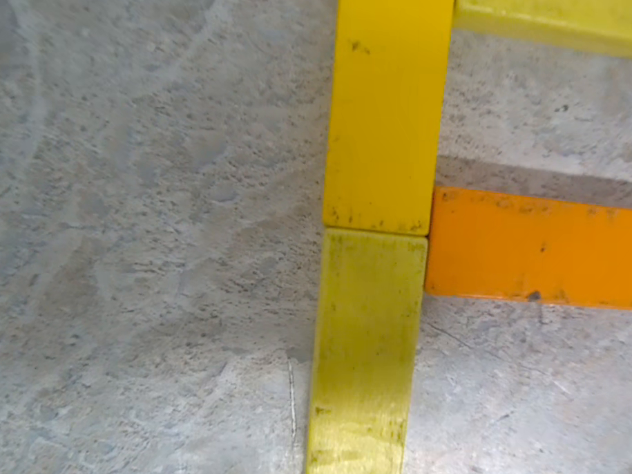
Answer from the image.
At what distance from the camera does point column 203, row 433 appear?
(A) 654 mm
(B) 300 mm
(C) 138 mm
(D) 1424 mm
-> C
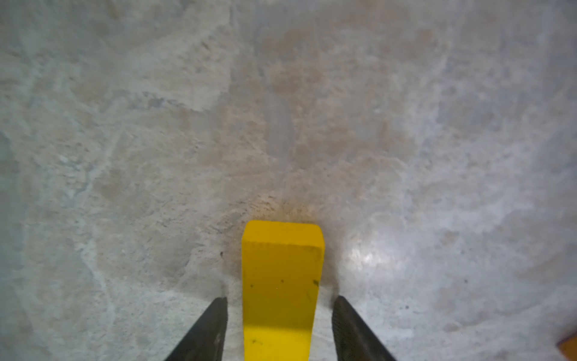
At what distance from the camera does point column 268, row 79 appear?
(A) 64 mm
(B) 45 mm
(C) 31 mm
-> A
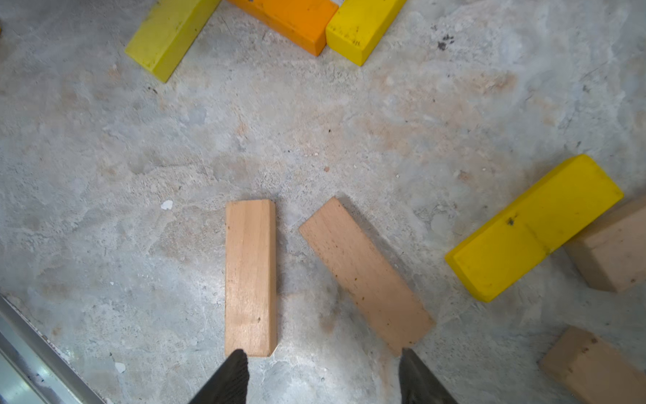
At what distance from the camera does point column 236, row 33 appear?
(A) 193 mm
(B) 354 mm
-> A
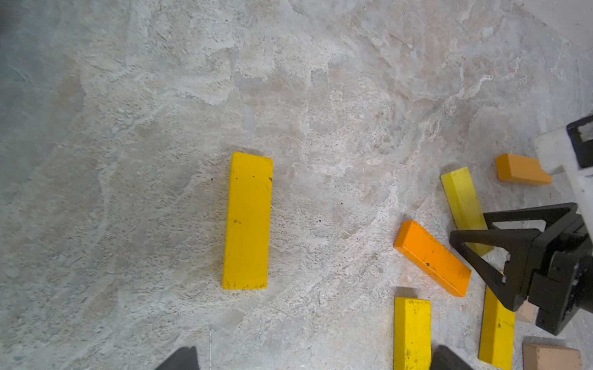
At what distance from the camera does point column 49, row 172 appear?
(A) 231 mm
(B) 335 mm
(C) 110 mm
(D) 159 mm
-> D
